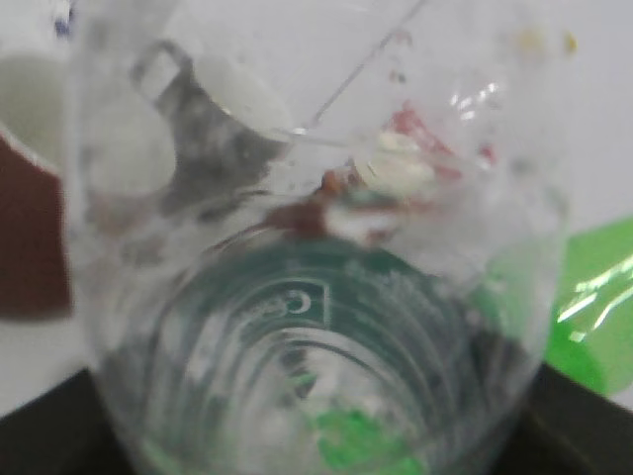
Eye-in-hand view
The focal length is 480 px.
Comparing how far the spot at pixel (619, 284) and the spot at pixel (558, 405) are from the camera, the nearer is the spot at pixel (558, 405).
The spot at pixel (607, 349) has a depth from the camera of 6.3 in.
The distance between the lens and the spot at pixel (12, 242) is 7.0 in.
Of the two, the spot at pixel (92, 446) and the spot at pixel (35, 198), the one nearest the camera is the spot at pixel (92, 446).
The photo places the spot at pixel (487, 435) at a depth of 2.9 in.
